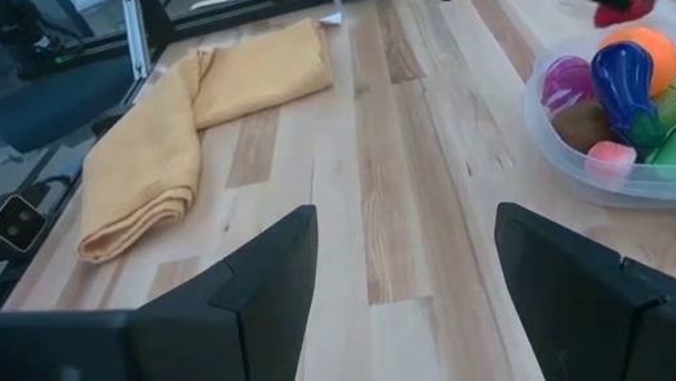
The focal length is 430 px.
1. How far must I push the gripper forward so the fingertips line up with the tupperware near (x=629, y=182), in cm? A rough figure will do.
Approximately 14 centimeters.
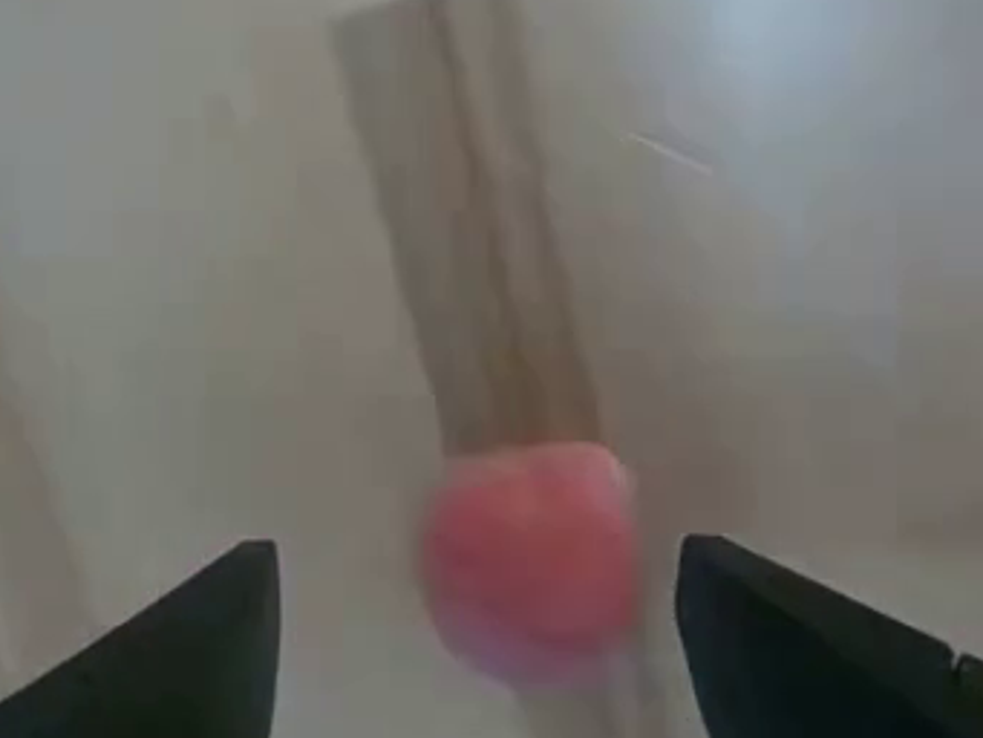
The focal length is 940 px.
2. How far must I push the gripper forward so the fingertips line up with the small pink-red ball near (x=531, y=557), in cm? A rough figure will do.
Approximately 1 centimeter.
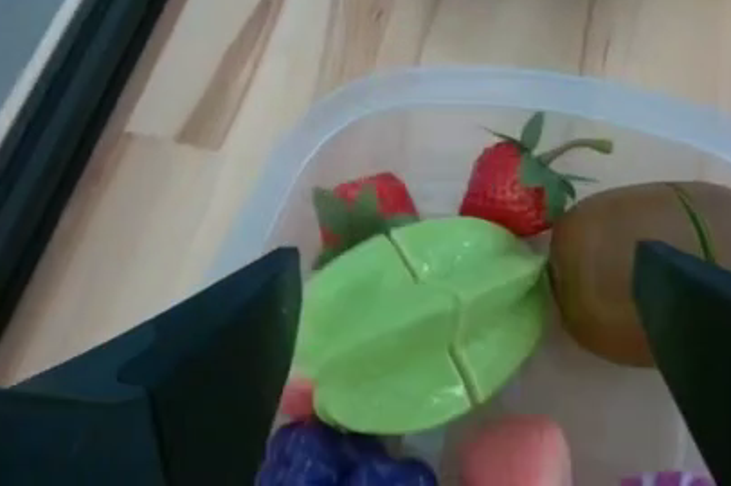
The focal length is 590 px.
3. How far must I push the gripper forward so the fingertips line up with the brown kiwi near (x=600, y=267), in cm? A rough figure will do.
Approximately 4 centimeters.
